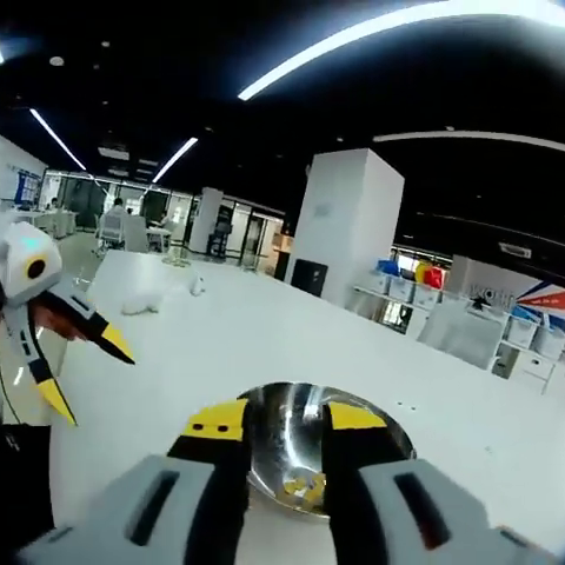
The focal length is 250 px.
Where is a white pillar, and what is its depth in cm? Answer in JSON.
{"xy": [351, 225], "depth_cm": 283.4}
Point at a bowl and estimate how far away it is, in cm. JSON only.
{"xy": [310, 392], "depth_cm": 29.0}
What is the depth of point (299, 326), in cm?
85.2
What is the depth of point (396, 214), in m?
3.320
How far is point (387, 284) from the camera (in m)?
2.547
